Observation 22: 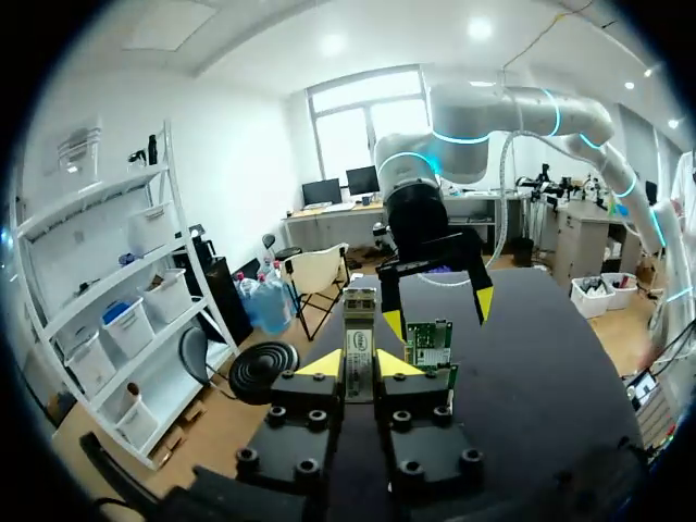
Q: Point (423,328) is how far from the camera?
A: 0.30 metres
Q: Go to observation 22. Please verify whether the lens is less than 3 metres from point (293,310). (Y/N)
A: Y
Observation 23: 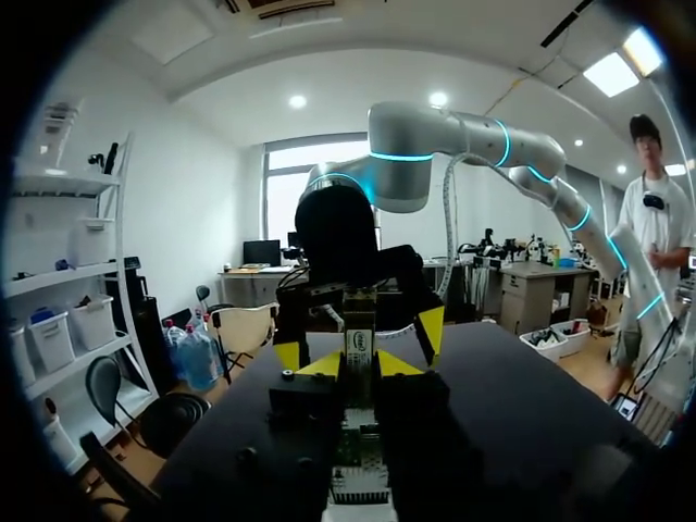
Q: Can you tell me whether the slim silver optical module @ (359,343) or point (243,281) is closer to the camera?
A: The slim silver optical module @ (359,343)
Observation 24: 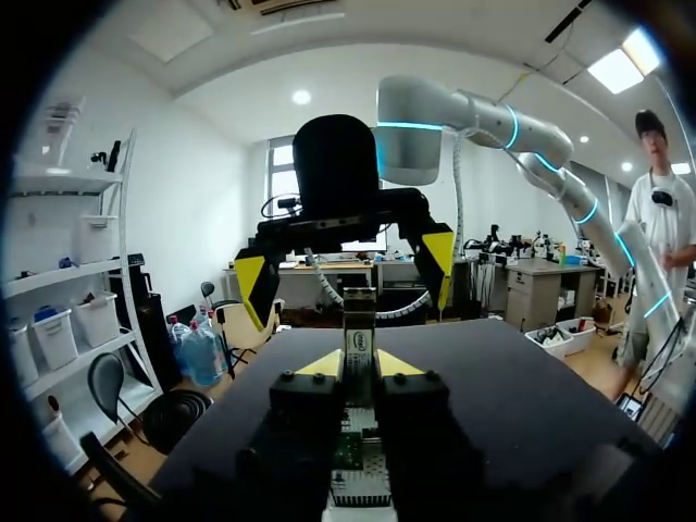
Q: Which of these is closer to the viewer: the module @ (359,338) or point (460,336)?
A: The module @ (359,338)
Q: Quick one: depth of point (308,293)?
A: 3.01 metres
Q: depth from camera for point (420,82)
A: 0.22 metres
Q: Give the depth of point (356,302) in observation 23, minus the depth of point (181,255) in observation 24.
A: -1.68 metres
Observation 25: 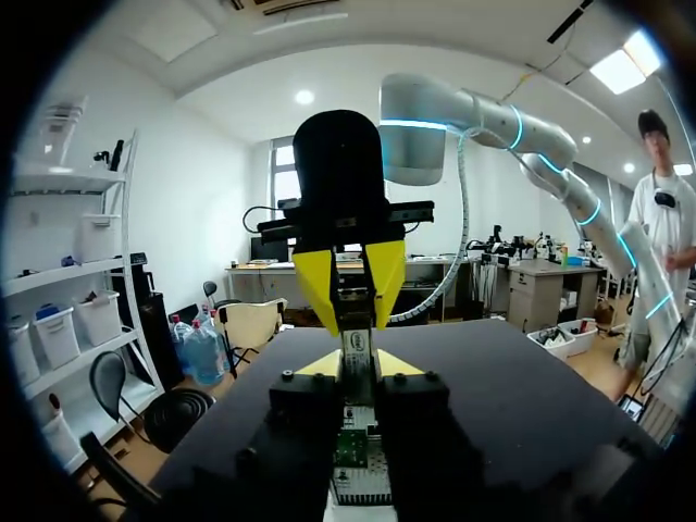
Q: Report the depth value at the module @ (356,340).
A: 0.11 metres
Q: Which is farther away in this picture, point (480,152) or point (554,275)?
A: Point (480,152)
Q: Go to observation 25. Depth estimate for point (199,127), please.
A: 1.76 metres
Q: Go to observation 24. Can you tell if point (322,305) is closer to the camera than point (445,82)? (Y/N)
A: N
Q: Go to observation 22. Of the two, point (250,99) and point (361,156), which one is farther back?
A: Point (361,156)
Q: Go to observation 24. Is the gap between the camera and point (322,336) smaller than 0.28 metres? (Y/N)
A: N
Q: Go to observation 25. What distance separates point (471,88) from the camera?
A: 1.58 metres
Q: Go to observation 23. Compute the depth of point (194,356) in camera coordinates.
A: 1.24 metres
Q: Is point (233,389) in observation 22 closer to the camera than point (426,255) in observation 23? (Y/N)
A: Y
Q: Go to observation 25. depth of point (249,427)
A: 0.25 metres
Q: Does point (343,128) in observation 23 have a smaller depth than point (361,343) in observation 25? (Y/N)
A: N
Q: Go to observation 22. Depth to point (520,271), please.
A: 0.63 metres
